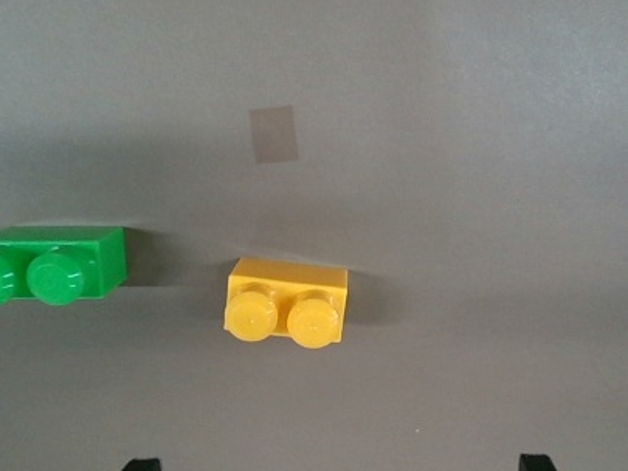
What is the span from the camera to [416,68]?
32.5 cm

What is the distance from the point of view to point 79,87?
1.096 feet

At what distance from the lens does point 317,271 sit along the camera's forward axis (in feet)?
1.117

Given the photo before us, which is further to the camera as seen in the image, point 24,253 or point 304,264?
point 304,264

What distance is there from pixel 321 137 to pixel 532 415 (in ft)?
0.715

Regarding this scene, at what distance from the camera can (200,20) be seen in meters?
0.324

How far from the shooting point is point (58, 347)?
1.202ft

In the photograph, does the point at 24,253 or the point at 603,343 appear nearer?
the point at 24,253

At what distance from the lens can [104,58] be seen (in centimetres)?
33.0

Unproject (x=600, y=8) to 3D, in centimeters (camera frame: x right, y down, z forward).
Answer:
(15.7, -12.5, 31.4)

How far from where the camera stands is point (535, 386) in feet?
1.190

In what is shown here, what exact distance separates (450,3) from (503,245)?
5.46 inches

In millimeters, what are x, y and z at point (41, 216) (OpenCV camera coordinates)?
(-150, -11, 350)

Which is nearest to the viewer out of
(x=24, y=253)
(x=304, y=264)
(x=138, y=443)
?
(x=24, y=253)

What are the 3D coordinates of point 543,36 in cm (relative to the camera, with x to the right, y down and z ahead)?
(12.6, -11.0, 31.8)

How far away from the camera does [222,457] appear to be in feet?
1.244

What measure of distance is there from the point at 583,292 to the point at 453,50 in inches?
6.43

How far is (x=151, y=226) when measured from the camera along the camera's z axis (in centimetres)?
35.0

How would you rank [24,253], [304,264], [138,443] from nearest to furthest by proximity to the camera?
[24,253]
[304,264]
[138,443]

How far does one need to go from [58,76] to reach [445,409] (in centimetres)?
29.2

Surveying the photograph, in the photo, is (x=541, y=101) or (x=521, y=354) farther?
(x=521, y=354)

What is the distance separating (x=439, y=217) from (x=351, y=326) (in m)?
0.083

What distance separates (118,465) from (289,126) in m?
0.233
